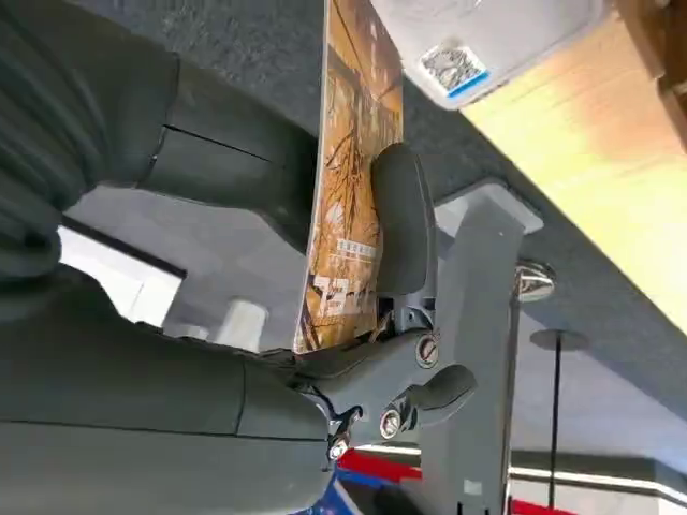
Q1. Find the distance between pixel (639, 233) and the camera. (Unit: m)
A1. 0.31 m

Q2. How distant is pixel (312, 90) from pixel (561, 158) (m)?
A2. 1.06 m

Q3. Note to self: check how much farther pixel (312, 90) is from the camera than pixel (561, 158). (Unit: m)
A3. 0.97 m

